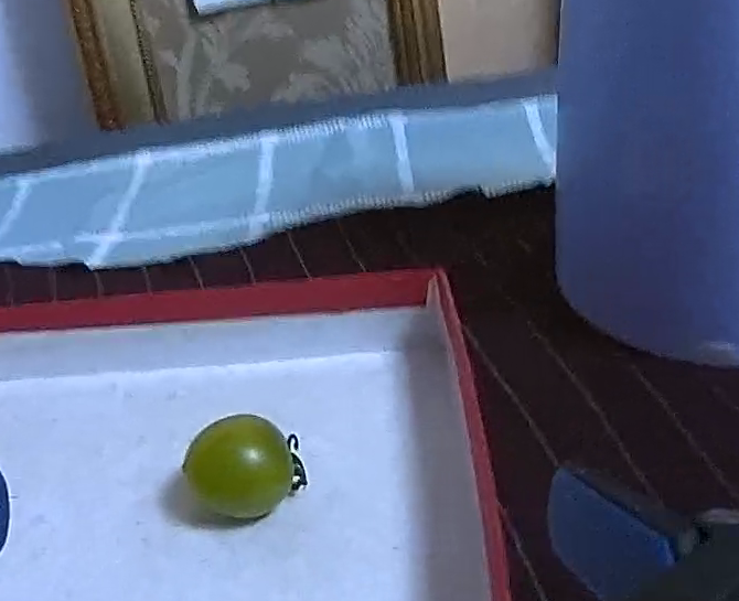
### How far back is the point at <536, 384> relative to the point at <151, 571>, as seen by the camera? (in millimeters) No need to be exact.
67 millimetres

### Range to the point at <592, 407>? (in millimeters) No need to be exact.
295 millimetres

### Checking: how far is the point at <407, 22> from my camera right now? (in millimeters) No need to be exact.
918 millimetres

